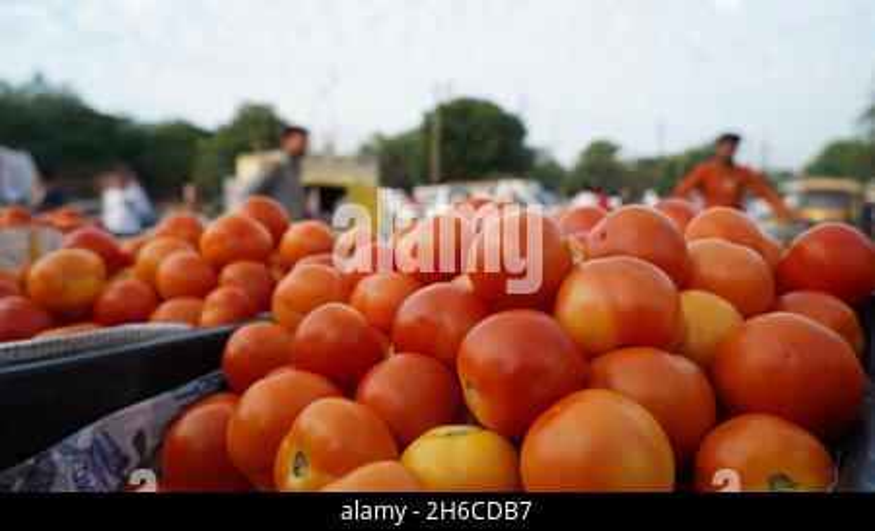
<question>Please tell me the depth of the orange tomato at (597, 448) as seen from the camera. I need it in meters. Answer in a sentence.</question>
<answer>The camera is 0.368 metres from the orange tomato at (597, 448).</answer>
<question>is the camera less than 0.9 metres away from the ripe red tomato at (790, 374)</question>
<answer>yep</answer>
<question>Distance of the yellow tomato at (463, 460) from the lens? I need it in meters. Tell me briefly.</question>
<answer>Close to 0.394 metres.</answer>
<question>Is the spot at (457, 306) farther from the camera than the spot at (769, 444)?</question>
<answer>yep</answer>
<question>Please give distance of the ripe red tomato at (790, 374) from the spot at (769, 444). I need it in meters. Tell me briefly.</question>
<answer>Around 0.042 metres, point to point.</answer>
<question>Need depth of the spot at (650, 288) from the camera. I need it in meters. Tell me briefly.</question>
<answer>Approximately 0.431 metres.</answer>
